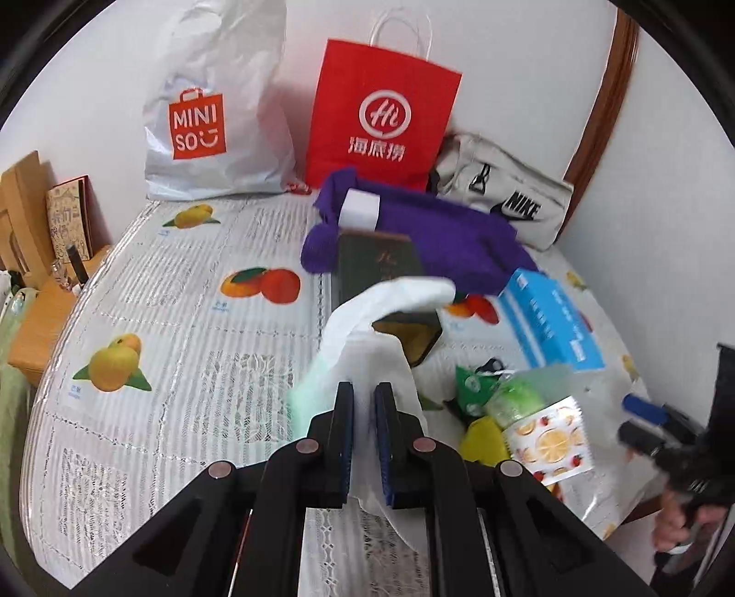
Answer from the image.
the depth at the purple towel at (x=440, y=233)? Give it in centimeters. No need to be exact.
43 cm
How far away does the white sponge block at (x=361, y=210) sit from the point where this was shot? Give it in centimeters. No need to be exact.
36 cm
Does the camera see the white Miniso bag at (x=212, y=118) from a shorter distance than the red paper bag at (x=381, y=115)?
yes
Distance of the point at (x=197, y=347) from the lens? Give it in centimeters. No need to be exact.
21 cm
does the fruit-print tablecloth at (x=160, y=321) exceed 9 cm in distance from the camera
yes
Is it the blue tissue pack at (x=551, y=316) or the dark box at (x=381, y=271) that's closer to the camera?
the dark box
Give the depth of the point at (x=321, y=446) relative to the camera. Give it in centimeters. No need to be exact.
8 cm
